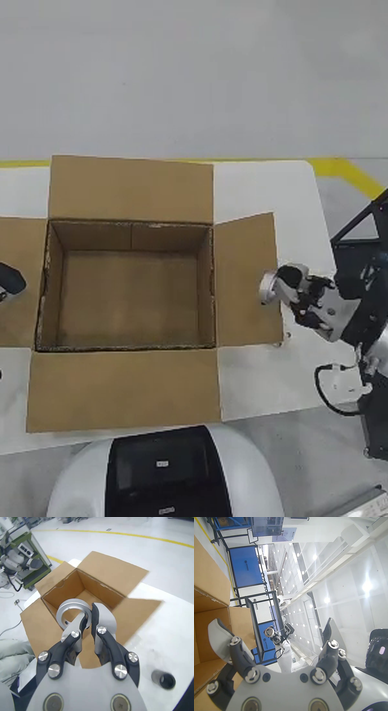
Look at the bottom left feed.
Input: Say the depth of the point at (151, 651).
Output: 35.4 centimeters
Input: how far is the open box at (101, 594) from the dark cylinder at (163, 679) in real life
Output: 39.8 centimeters
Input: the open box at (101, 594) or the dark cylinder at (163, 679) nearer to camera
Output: The dark cylinder
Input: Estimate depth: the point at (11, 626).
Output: 133.5 centimeters
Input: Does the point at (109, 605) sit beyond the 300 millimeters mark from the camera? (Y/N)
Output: Y
